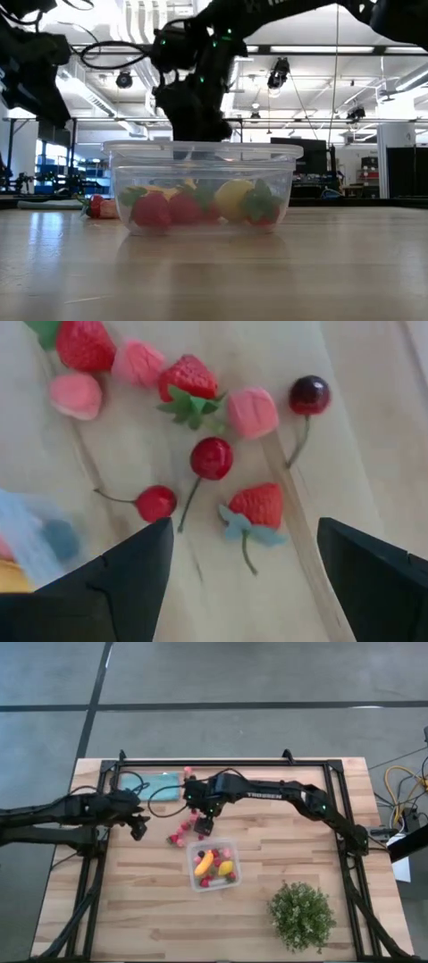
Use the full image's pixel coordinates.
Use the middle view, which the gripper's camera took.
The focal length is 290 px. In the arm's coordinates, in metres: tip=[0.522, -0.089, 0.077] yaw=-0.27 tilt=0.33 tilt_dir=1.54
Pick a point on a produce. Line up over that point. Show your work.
Produce: at (208, 457)
Where the gripper would land: (252, 510)
Error right in the picture ≈ -0.025 m
Error up in the picture ≈ 0.030 m
Picture right, in the arm's axes = (cos(yaw), sin(yaw)) = (cos(-0.27), sin(-0.27)) = (0.964, -0.267)
Picture up, in the arm's axes = (-sin(yaw), cos(yaw)) = (0.267, 0.964)
Move = error right × picture right + error up × picture up = -0.025 × (0.964, -0.267) + 0.030 × (0.267, 0.964) = (-0.016, 0.036) m
Goal = tip + move = (0.522, -0.089) + (-0.016, 0.036) = (0.506, -0.053) m
Distance to move = √((-0.016)² + 0.036²) = 0.039 m
Lined up already (within 0.02 m)? 0.039 ≥ 0.02, so no
